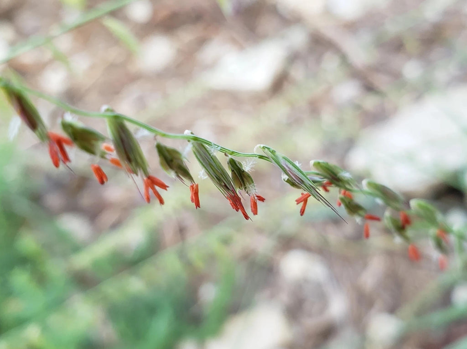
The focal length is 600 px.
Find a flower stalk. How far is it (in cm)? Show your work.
Location: (232, 181)
Edges: (0, 86), (464, 237)
Apparent span = √((464 - 0)² + (237 - 86)²) = 488 px
Actual span ≈ 7.5 cm
Depth = focal length · actual span / apparent span = 600 · 7.5 / 488 = 9.2 cm
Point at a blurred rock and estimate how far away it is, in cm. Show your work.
Location: (256, 63)
Edges: (211, 87), (307, 36)
Apparent span = √((307 - 211)² + (87 - 36)²) = 109 px
Actual span ≈ 5.6 cm
Depth = focal length · actual span / apparent span = 600 · 5.6 / 109 = 30.8 cm
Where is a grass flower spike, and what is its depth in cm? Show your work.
Location: (133, 156)
Edges: (105, 110), (162, 204)
Apparent span = √((162 - 105)² + (204 - 110)²) = 110 px
Actual span ≈ 1.7 cm
Depth = focal length · actual span / apparent span = 600 · 1.7 / 110 = 9.3 cm
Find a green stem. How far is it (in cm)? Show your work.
Location: (141, 125)
Edges: (21, 88), (270, 160)
Apparent span = √((270 - 21)² + (160 - 88)²) = 259 px
Actual span ≈ 3.7 cm
Depth = focal length · actual span / apparent span = 600 · 3.7 / 259 = 8.6 cm
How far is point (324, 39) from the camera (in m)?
0.309
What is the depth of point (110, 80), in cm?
34.1
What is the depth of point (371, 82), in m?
0.281
